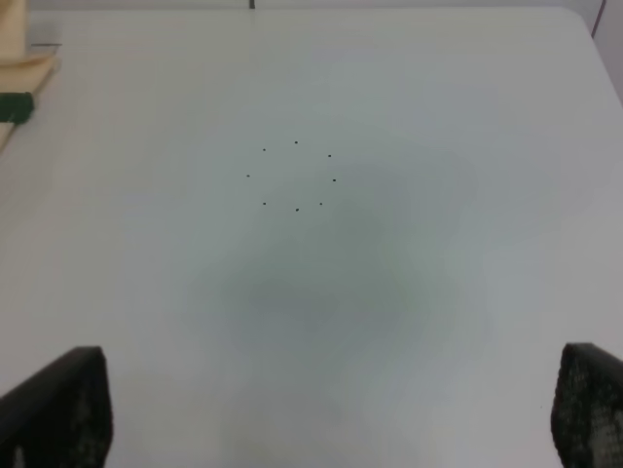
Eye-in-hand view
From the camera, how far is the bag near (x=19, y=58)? 24.7 inches
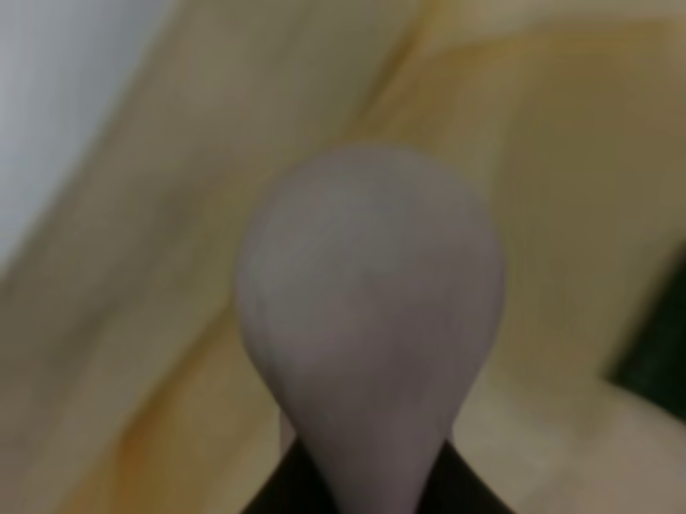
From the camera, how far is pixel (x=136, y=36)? 5.9 inches
